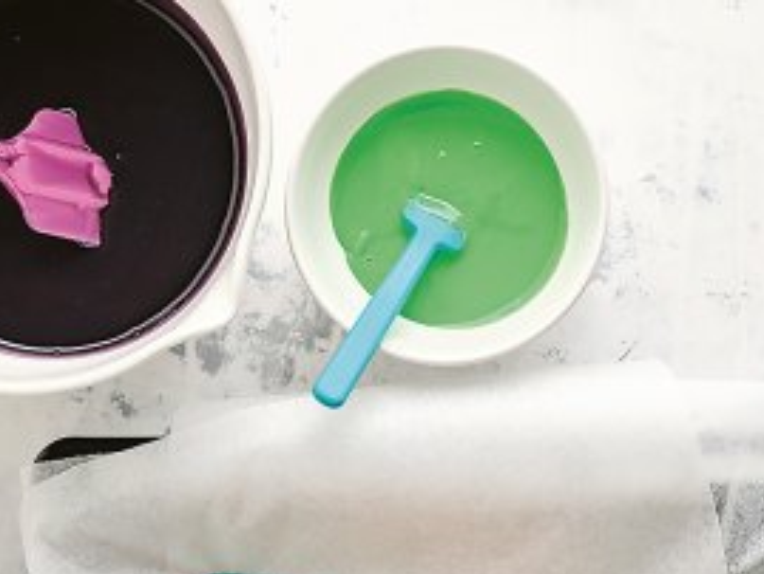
### Grasp planning: width of the bowl of green icing near [467, 169]?
A) 0.32 metres
B) 0.15 metres
B

